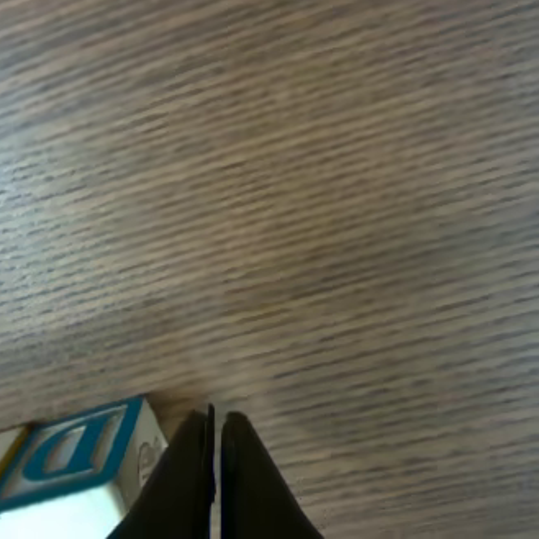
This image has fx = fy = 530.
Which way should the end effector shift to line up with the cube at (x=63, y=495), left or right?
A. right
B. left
B
